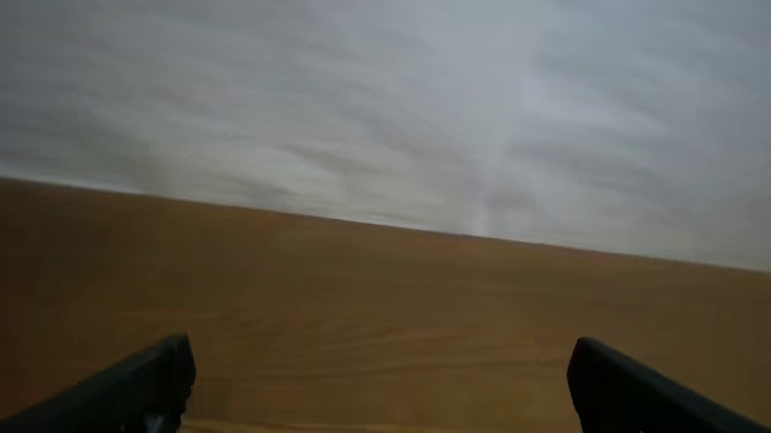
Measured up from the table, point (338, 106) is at 0.188 m.
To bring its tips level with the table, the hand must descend 0.215 m.
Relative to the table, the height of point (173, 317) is 0.000 m.
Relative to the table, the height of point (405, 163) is 0.114 m.
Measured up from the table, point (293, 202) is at 0.019 m.
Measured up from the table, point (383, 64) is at 0.259 m.
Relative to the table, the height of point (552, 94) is 0.259 m.
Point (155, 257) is 0.000 m above the table.
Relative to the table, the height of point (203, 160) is 0.073 m.
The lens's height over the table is 0.286 m.
